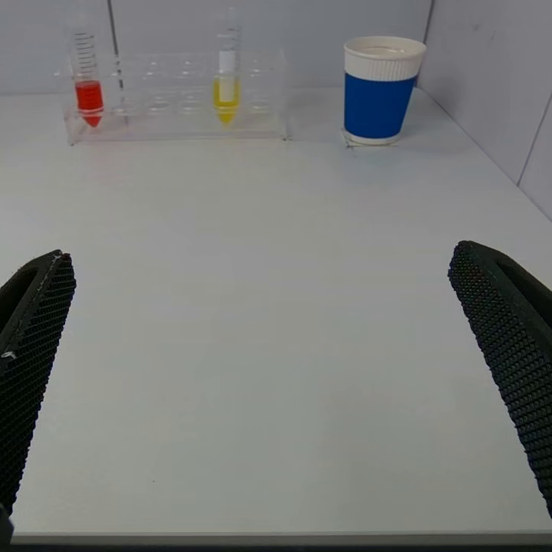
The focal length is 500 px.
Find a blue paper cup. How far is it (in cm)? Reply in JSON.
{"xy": [382, 56], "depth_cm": 45.4}
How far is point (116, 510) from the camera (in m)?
0.220
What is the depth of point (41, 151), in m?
0.528
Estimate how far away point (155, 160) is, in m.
0.501
